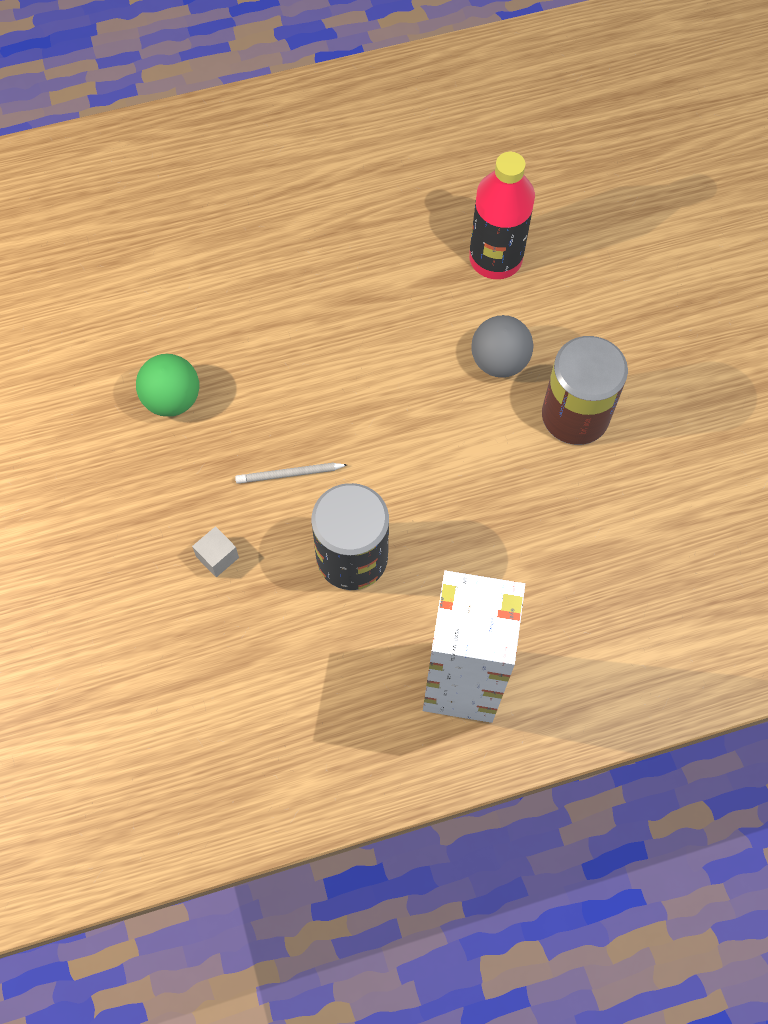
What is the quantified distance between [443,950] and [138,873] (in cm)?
78.6

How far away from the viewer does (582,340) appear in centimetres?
125.5

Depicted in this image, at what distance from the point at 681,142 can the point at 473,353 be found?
407mm

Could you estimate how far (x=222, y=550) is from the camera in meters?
1.25

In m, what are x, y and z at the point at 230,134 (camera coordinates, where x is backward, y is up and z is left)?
(-1.487, 0.453, 0.184)

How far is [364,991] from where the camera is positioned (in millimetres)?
1788

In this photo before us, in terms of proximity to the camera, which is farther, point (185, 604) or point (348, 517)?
point (185, 604)

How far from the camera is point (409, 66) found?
5.017ft

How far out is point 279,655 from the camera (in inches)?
48.80

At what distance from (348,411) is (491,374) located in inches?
6.28

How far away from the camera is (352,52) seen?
2.46 metres

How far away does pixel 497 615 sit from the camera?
3.398 feet

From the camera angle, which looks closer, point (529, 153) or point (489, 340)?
point (489, 340)

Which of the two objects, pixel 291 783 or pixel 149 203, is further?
pixel 149 203

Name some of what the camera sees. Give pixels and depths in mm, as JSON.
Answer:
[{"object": "block", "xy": [215, 551], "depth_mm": 1248}, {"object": "bottle", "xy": [502, 219], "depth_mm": 1307}]

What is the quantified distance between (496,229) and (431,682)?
0.51 meters

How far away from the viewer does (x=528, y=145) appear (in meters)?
1.48

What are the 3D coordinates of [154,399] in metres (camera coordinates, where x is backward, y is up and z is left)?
(-1.291, 0.117, 0.239)
